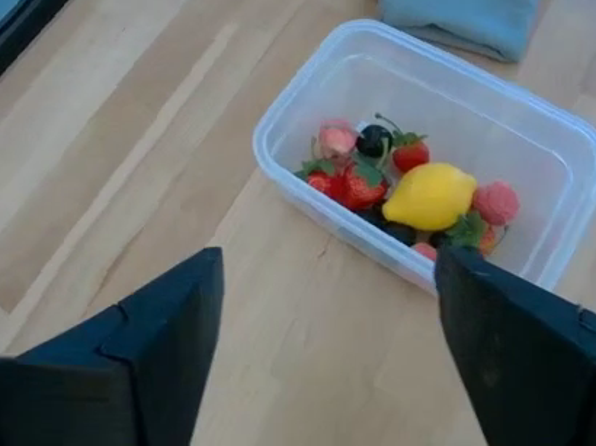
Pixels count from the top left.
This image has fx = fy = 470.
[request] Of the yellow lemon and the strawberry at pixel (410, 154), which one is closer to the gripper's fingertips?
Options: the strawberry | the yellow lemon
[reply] the yellow lemon
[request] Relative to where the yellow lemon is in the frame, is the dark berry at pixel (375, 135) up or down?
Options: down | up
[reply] up
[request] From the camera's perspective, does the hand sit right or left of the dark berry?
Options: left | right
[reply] left
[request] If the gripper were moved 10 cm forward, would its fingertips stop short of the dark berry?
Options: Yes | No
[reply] Yes
